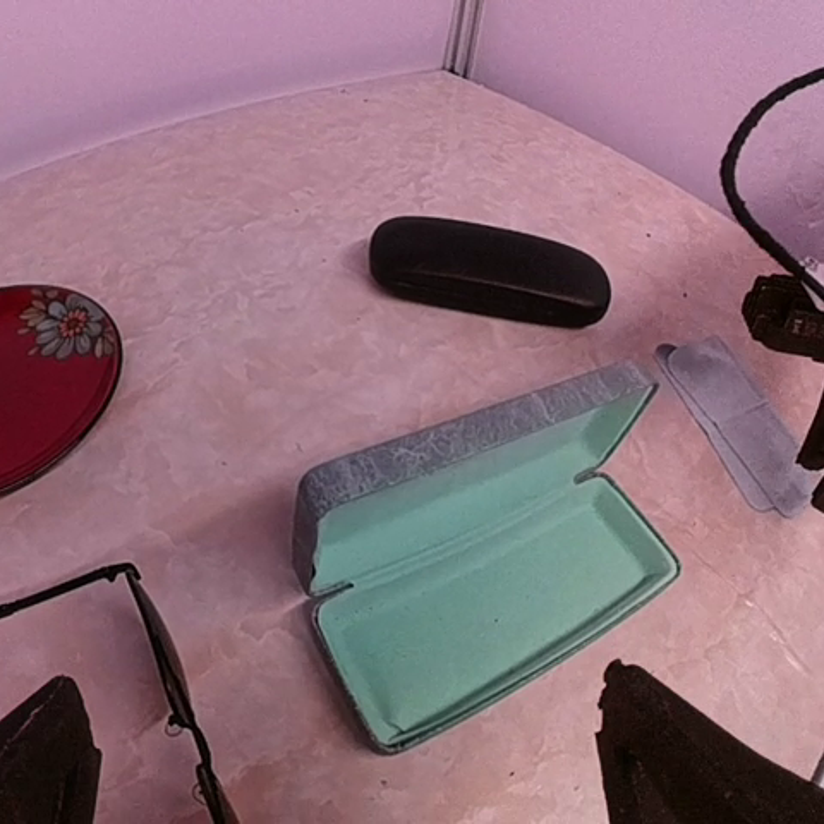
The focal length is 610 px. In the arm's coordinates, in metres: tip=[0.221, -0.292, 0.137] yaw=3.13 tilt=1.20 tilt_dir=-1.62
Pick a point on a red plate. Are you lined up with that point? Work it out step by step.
Red plate: at (2, 378)
Going straight down, the gripper lands at: (316, 796)
Gap right in the image ≈ -0.176 m
Gap up in the image ≈ 0.194 m
Image right, in the arm's axes = (cos(yaw), sin(yaw)) = (cos(3.13), sin(3.13)) = (-1.000, 0.012)
Image up, in the arm's axes = (-sin(yaw), cos(yaw)) = (-0.012, -1.000)
Move = gap right × image right + gap up × image up = -0.176 × (-1.000, 0.012) + 0.194 × (-0.012, -1.000) = (0.174, -0.196) m
Goal = tip + move = (0.221, -0.292) + (0.174, -0.196) = (0.395, -0.488) m
Distance to move = √(0.174² + (-0.196)²) = 0.262 m
Lined up (within 0.02 m)? 0.262 ≥ 0.02, so no
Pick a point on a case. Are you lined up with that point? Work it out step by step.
Case: at (467, 548)
Going straight down, the gripper lands at: (316, 796)
Gap right in the image ≈ 0.064 m
Gap up in the image ≈ 0.100 m
Image right, in the arm's axes = (cos(yaw), sin(yaw)) = (cos(3.13), sin(3.13)) = (-1.000, 0.012)
Image up, in the arm's axes = (-sin(yaw), cos(yaw)) = (-0.012, -1.000)
Move = gap right × image right + gap up × image up = 0.064 × (-1.000, 0.012) + 0.100 × (-0.012, -1.000) = (-0.065, -0.099) m
Goal = tip + move = (0.221, -0.292) + (-0.065, -0.099) = (0.156, -0.391) m
Distance to move = √((-0.065)² + (-0.099)²) = 0.118 m
Lined up (within 0.02 m)? 0.118 ≥ 0.02, so no
